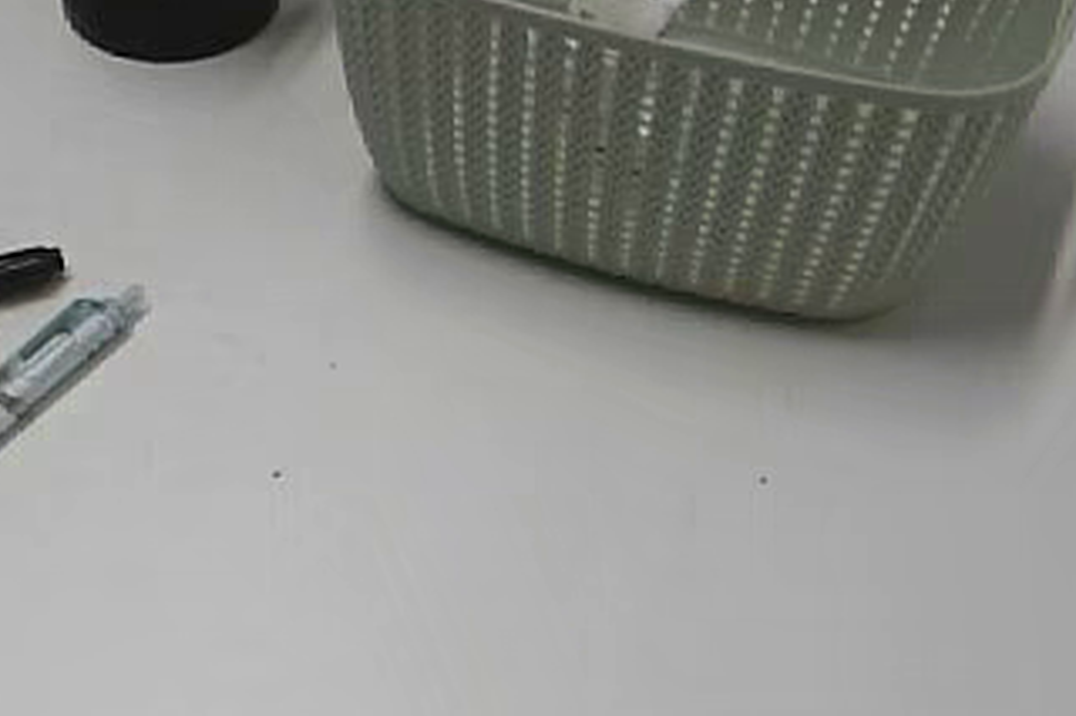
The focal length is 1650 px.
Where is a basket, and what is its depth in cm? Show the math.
Position in the image: (781, 152)
Opposite edges: (351, 84), (1044, 84)
Size in the image = 1044 − 351 = 693 px
True size ≈ 18.8 cm
Distance = focal length × true size / size in the image = 1650 × 18.8 / 693 = 44.8 cm
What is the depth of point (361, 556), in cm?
43.1
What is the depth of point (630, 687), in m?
0.405
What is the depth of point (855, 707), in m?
0.401
